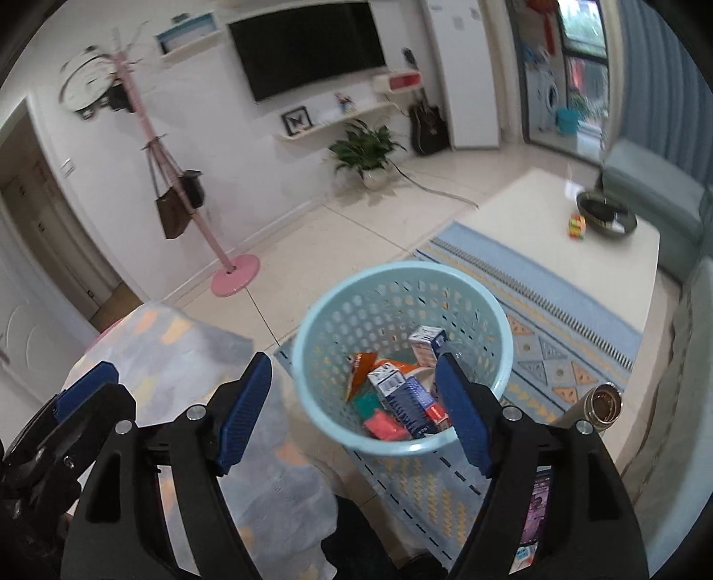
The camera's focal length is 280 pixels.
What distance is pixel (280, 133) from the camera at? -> 1.542m
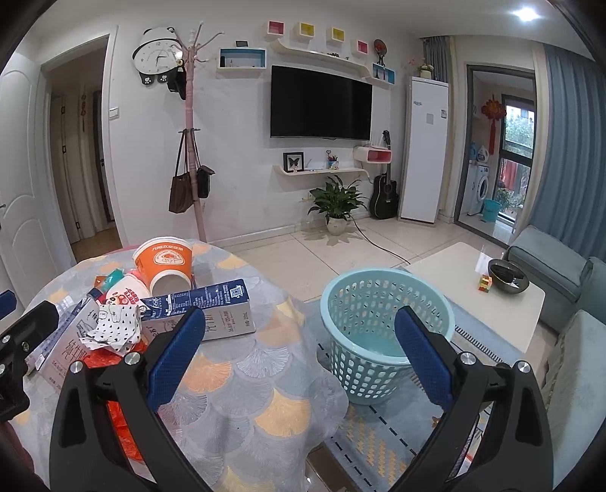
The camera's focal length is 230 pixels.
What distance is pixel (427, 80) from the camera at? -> 1.753m
